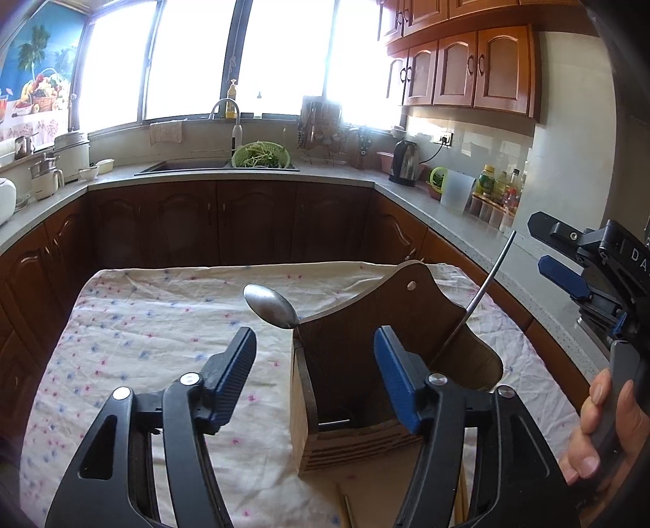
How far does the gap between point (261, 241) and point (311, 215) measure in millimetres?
264

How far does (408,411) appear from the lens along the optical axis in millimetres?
68

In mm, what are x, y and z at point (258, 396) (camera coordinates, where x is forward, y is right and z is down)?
(240, -58, 140)

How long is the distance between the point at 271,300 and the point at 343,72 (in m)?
1.910

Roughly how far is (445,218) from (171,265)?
3.990 ft

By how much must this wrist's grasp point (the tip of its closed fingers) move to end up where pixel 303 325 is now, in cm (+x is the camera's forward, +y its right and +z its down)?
(1.8, -0.5, 0.1)

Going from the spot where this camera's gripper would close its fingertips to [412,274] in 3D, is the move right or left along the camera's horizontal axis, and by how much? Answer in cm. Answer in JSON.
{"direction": "right", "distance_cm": 6.3}

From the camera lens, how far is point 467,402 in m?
0.064

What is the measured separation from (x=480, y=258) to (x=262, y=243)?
922 mm

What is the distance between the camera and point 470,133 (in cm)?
105.4

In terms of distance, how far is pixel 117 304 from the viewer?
31.1 centimetres

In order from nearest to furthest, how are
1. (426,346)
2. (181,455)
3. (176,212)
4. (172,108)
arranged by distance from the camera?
(181,455), (426,346), (176,212), (172,108)

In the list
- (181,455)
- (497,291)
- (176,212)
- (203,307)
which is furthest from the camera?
(176,212)

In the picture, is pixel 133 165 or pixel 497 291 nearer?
pixel 497 291

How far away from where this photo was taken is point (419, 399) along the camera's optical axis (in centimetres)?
6.8

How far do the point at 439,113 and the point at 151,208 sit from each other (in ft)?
5.360

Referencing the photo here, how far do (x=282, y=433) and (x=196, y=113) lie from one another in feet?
6.087

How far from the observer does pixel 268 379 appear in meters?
0.261

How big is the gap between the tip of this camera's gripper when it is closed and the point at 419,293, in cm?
7.7

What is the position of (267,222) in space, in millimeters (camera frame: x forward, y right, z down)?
(1120, -205, -201)

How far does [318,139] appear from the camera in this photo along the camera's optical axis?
1305 mm

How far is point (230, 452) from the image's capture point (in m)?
0.178

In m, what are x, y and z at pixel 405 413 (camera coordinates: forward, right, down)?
(0.070, 0.031, 0.050)

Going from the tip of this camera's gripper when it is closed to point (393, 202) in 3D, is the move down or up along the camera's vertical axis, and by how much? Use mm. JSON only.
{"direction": "up", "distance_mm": 293}

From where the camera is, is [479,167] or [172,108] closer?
[479,167]

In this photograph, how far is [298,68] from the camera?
1336 mm

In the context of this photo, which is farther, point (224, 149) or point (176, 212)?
point (224, 149)
